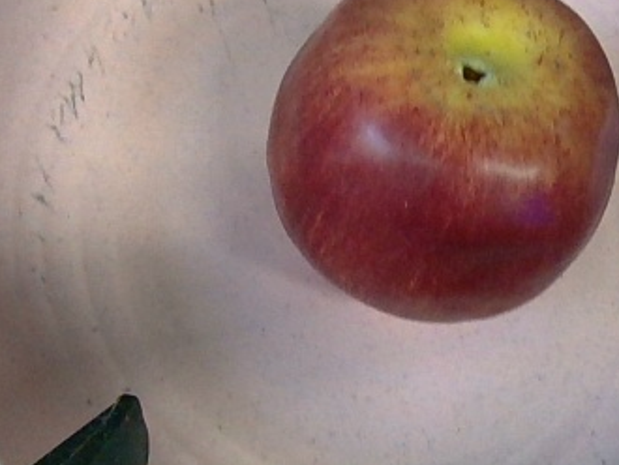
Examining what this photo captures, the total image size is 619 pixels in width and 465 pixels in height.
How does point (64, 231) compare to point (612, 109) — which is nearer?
point (612, 109)

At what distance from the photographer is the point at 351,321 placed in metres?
0.199

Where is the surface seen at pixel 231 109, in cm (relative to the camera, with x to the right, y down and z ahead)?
(-2.1, -3.4, 21.3)

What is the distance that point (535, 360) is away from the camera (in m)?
0.205

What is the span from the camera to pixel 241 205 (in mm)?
204

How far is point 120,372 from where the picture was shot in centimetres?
18.0

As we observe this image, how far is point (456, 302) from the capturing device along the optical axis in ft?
0.526

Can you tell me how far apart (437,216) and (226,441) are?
0.258 ft

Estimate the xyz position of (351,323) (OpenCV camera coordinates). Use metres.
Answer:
(0.011, 0.024, 0.198)

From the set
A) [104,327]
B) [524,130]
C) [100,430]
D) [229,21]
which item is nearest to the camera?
[100,430]

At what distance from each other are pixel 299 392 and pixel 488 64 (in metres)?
0.092

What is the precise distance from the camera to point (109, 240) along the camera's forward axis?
19.1 cm

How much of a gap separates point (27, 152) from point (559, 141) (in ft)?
0.409

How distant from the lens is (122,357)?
18.2 centimetres

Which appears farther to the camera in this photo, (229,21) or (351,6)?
(229,21)

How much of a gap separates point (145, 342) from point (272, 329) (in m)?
0.032

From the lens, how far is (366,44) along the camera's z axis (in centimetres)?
15.0

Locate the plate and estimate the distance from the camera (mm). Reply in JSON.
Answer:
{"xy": [113, 188], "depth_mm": 197}

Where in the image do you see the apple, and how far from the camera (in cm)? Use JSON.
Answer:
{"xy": [439, 139], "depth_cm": 14.1}
